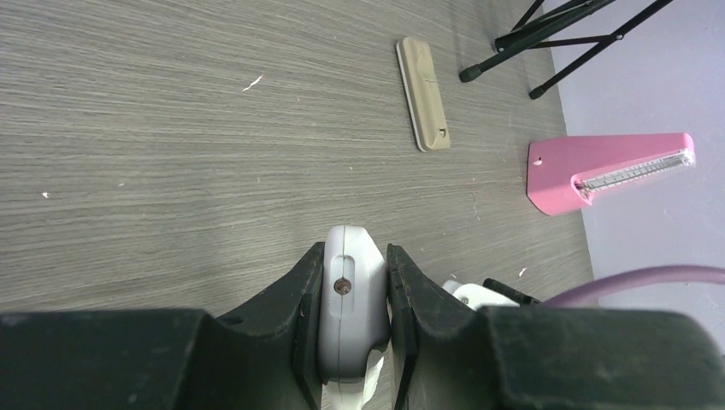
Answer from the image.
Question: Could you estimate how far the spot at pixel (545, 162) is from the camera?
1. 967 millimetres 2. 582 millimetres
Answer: 2. 582 millimetres

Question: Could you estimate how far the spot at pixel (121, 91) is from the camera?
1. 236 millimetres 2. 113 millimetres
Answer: 1. 236 millimetres

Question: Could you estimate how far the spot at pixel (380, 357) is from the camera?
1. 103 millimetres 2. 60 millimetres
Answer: 1. 103 millimetres

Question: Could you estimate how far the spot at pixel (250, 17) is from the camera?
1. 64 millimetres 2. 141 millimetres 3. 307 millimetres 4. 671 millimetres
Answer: 3. 307 millimetres

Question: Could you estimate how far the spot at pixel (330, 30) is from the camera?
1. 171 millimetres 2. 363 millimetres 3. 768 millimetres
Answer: 2. 363 millimetres

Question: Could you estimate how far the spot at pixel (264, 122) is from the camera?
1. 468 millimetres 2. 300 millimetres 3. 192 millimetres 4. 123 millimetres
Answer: 2. 300 millimetres

